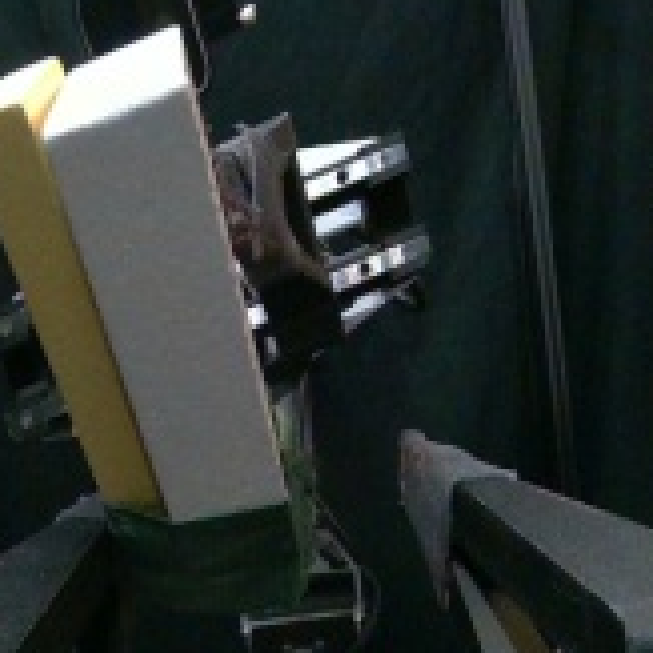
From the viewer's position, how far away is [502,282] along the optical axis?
71.5 cm

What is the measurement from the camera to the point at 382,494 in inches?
27.17

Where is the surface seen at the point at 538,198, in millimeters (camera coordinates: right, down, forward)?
(226, -102, 705)

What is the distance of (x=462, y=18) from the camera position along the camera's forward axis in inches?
28.00

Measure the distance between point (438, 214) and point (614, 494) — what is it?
31.6 centimetres

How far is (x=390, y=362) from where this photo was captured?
2.273 ft

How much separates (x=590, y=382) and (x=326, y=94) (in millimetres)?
386

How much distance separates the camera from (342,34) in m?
0.69

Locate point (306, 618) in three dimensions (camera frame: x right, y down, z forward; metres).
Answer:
(-0.016, 0.177, 0.496)

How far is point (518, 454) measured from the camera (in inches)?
28.17

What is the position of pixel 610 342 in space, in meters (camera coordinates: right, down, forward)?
(0.322, 0.015, 0.748)

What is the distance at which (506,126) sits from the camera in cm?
71.7

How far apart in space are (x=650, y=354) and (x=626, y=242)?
10.1 cm

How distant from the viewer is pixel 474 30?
2.340ft

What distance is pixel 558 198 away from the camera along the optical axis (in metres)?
0.74

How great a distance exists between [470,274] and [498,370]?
8.6 cm

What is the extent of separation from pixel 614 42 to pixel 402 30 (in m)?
0.25

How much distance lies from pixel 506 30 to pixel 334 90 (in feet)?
0.63
